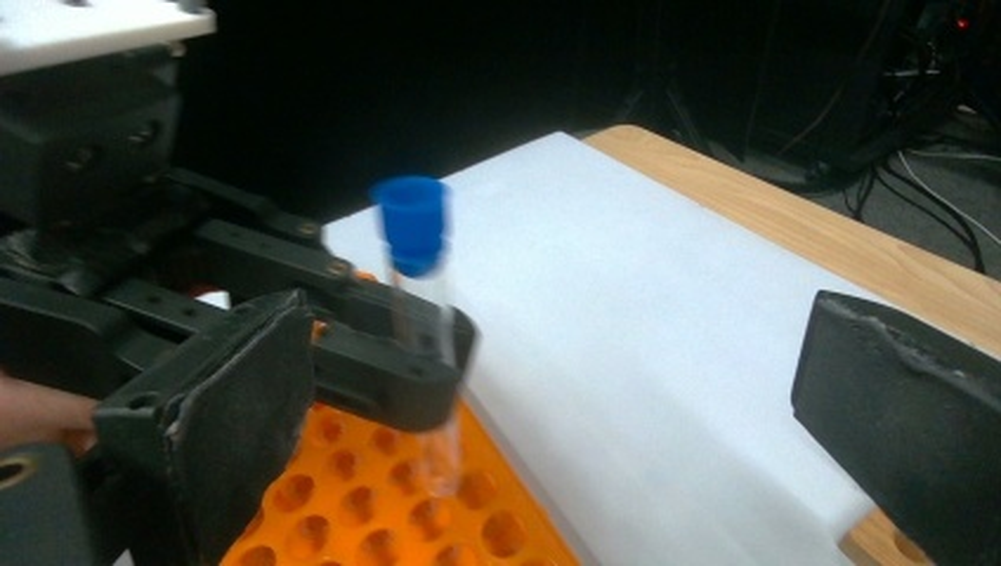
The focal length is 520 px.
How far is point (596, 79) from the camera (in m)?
1.468
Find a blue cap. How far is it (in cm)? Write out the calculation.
Location: (407, 196)
Edges: (404, 177), (431, 268)
Size in pixels = √((431 − 404)² + (268 − 177)²) = 95 px
Physical size ≈ 2.1 cm
Distance = focal length × physical size ÷ size in pixels = 520 × 2.1 ÷ 95 = 11.5 cm
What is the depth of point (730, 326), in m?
0.330
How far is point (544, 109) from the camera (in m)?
1.380
